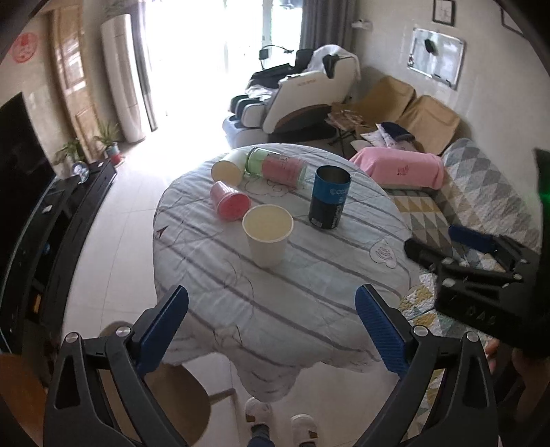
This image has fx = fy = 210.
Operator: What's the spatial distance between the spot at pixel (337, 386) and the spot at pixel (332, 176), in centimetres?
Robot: 89.6cm.
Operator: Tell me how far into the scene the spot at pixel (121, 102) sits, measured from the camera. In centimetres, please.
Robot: 166.1cm.
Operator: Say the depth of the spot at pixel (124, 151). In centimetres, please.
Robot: 197.3cm.
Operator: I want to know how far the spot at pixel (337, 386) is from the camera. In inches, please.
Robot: 28.1in.
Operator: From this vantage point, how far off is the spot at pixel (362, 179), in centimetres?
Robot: 51.3cm.
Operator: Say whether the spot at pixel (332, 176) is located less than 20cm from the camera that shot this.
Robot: No.
